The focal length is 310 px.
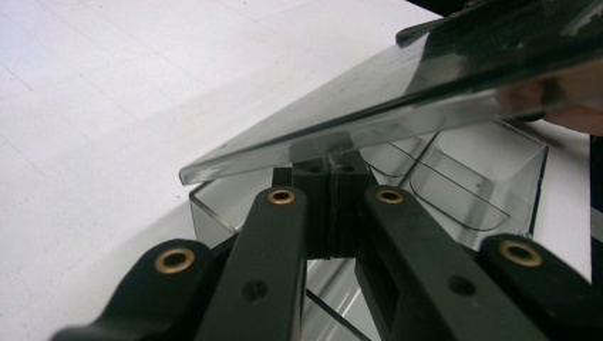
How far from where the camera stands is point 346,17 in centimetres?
39.8

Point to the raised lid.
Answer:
(428,78)

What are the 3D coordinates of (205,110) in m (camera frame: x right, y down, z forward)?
(-0.069, -0.044, 0.221)

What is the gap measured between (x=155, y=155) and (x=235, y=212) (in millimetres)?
63

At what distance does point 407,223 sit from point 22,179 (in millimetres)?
189

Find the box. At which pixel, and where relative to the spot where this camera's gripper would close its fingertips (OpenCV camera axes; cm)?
(489, 176), offset (13.7, 0.9, 12.3)

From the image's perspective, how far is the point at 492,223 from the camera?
200mm

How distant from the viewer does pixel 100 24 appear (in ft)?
0.877

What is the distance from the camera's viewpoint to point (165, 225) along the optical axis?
0.157 meters

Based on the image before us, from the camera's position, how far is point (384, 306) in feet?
0.233

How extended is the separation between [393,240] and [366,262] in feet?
0.073

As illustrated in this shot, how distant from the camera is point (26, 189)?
154mm

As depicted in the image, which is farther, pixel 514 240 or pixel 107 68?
pixel 107 68

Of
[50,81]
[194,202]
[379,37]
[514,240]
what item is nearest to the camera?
[514,240]

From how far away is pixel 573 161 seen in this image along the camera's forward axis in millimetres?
276

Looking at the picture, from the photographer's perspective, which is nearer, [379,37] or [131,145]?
[131,145]

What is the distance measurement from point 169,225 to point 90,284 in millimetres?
41

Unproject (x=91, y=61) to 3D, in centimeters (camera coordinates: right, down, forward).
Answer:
(-15.9, -8.2, 23.1)

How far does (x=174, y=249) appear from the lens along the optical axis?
0.063m
